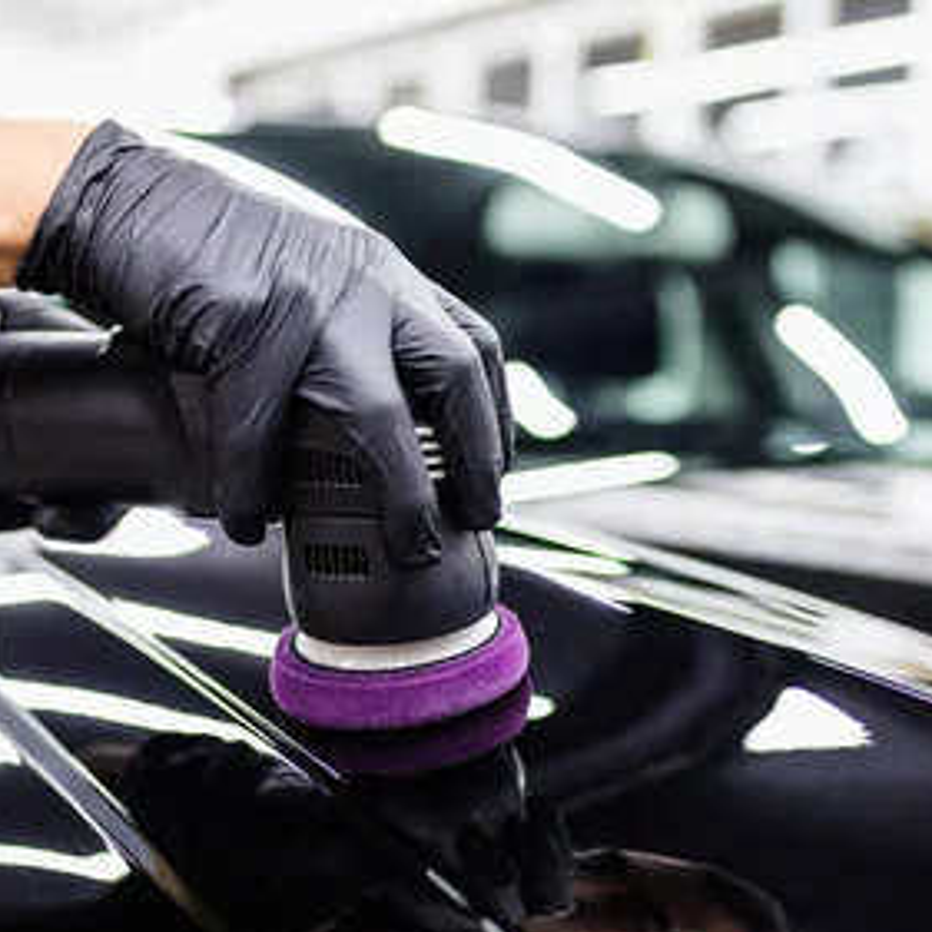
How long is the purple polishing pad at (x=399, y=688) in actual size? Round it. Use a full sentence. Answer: The longest side of the purple polishing pad at (x=399, y=688) is approximately 8 cm.
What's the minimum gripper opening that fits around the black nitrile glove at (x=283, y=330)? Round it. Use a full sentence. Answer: The breadth of the black nitrile glove at (x=283, y=330) is about 10 cm.
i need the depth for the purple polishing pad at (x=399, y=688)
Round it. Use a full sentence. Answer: The depth at the purple polishing pad at (x=399, y=688) is 69 cm.
